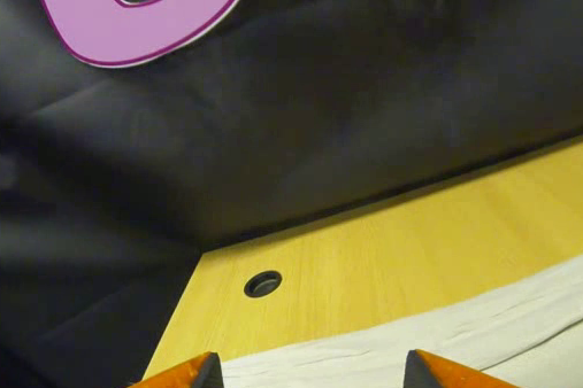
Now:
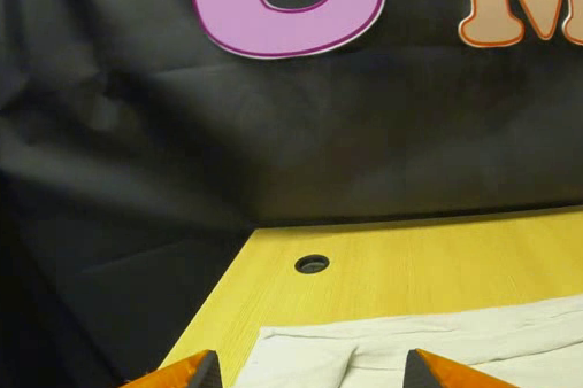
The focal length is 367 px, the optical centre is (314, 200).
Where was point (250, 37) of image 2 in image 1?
[116, 45]
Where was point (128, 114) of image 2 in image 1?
[25, 164]
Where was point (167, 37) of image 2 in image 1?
[35, 70]
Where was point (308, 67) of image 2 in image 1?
[191, 60]
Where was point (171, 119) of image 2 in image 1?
[66, 157]
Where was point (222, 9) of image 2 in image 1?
[80, 23]
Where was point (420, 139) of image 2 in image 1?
[347, 110]
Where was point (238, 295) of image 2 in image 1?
[190, 339]
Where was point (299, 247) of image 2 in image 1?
[248, 266]
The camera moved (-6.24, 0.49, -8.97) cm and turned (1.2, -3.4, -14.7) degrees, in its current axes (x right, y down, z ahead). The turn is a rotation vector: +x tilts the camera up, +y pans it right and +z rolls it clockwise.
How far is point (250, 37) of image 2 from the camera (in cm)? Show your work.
Same point in image 1: (116, 45)
Lens distortion: too large to triangulate
Depth ≈ 45.1 cm
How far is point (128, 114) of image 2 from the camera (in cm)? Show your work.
Same point in image 1: (25, 164)
Lens distortion: too large to triangulate
Depth ≈ 50.3 cm
